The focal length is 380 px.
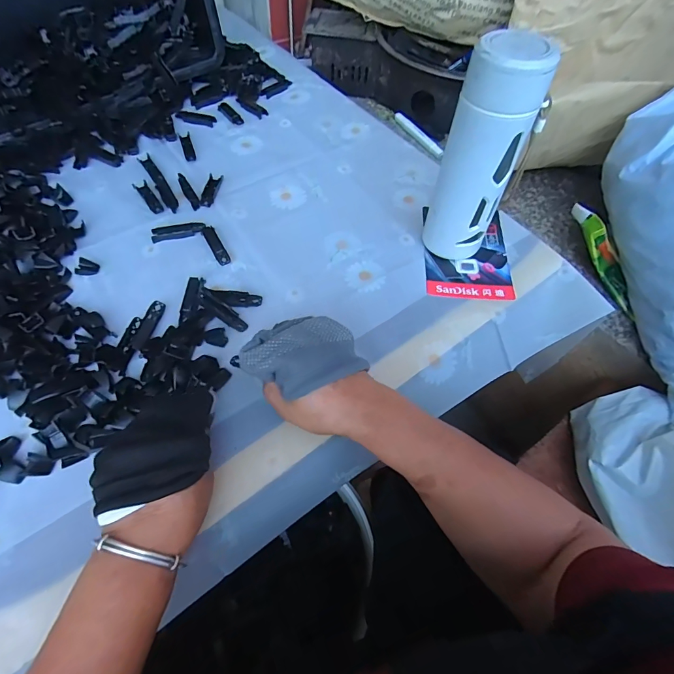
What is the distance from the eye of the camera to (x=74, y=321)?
0.400 metres

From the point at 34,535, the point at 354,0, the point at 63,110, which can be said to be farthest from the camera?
the point at 354,0

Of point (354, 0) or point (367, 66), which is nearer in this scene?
point (354, 0)

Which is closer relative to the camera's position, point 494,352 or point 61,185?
point 494,352

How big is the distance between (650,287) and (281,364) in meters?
0.487

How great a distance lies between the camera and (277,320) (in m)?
0.414

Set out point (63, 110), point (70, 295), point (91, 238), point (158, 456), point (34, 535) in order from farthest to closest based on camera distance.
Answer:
1. point (63, 110)
2. point (91, 238)
3. point (70, 295)
4. point (34, 535)
5. point (158, 456)

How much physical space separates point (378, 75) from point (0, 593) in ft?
3.053

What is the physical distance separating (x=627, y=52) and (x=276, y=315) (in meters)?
0.710

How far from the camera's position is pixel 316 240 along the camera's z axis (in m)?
0.482

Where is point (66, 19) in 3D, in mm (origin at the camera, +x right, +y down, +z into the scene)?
(-421, -493, 592)

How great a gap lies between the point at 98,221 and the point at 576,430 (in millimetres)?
675

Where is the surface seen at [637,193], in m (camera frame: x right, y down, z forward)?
(0.383, -0.183, 0.484)

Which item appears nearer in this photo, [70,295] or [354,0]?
[70,295]

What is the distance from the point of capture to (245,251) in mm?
463

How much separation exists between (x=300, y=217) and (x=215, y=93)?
1.041ft

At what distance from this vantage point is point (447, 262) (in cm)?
46.5

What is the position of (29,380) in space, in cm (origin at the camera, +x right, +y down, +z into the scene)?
(-29.7, 4.2, 36.6)

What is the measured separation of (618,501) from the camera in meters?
0.420

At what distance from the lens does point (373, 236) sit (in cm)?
49.0

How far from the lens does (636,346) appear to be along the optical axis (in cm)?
51.5

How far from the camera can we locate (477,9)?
0.583 meters

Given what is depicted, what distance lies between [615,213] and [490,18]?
360 millimetres
